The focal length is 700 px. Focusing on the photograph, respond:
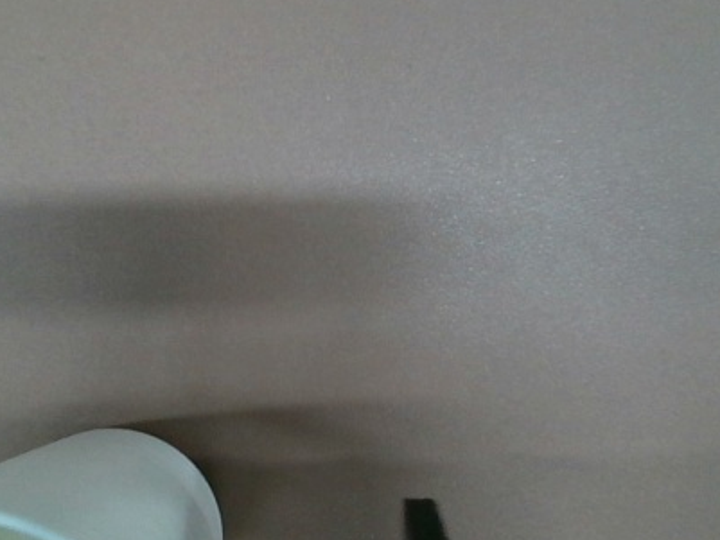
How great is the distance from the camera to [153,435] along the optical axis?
0.181 metres

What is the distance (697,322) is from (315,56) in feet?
0.396

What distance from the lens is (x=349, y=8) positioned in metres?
0.178

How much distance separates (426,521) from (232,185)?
94 mm

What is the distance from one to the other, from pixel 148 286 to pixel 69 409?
0.129ft

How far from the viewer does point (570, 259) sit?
0.183 meters

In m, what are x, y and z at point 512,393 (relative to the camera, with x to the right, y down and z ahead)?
(0.040, 0.032, 0.183)

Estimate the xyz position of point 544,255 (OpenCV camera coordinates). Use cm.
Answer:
(4.8, -0.4, 18.2)

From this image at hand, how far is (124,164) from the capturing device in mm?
178

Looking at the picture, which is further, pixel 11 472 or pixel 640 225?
pixel 640 225

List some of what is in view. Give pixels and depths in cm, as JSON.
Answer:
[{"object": "cup", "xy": [108, 537], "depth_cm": 11.0}]

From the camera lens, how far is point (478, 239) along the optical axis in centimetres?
18.2

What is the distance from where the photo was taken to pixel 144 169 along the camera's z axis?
178mm

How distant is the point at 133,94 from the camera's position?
0.582 ft

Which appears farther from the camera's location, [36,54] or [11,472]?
[36,54]

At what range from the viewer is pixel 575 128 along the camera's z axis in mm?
181

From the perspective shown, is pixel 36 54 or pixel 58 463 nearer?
pixel 58 463

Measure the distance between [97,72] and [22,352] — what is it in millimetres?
76
